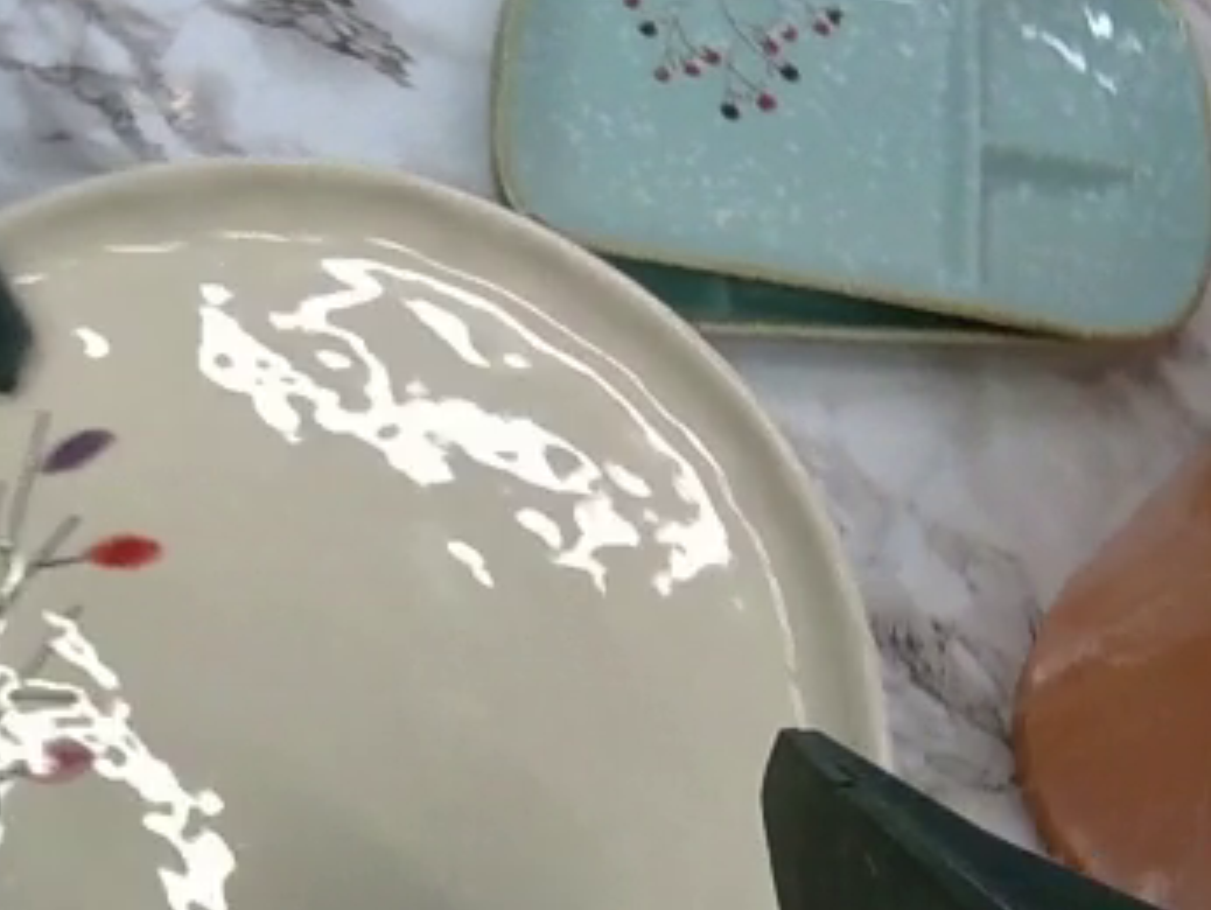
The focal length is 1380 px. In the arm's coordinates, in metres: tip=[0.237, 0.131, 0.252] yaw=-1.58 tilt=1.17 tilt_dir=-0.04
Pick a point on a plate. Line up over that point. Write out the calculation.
Plate: at (351, 684)
Spot straight below the gripper: (359, 849)
Gap right in the image ~ -0.001 m
Gap up in the image ~ 0.028 m
Image right, in the arm's axes = (cos(yaw), sin(yaw)) = (cos(-1.58), sin(-1.58)) = (-0.009, -1.000)
Image up, in the arm's axes = (-sin(yaw), cos(yaw)) = (1.000, -0.009)
Move = gap right * image right + gap up * image up = -0.001 * (-0.009, -1.000) + 0.028 * (1.000, -0.009) = (0.028, 0.001) m
Goal = tip + move = (0.237, 0.131) + (0.028, 0.001) = (0.265, 0.132) m
Length of the move = sqrt(0.028**2 + 0.001**2) = 0.028 m
Lined up to begin with (within 0.02 m)? 0.028 >= 0.02, so no
